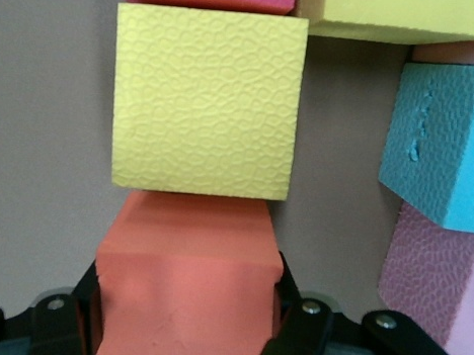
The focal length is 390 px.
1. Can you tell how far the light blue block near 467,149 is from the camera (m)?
0.135 m
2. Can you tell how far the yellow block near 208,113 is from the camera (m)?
0.126 m
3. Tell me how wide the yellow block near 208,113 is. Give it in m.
0.059 m
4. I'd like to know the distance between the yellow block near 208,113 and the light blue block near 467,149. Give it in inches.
3.6 in
